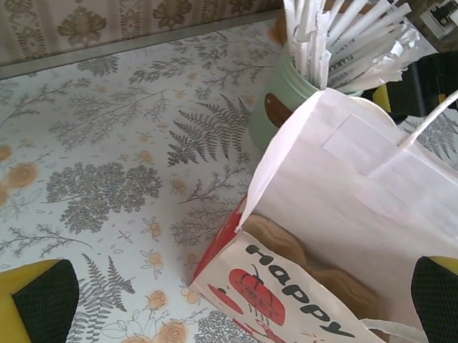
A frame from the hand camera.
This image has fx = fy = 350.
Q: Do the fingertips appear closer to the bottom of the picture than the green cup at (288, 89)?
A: Yes.
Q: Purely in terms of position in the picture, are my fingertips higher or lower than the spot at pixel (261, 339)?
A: In the picture, the fingertips appear higher than the spot at pixel (261, 339).
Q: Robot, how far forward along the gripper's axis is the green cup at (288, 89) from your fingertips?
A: 31.3cm or so.
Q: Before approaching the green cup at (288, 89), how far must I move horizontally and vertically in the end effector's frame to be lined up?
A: You'd move 5.5cm right and 4.0cm down.
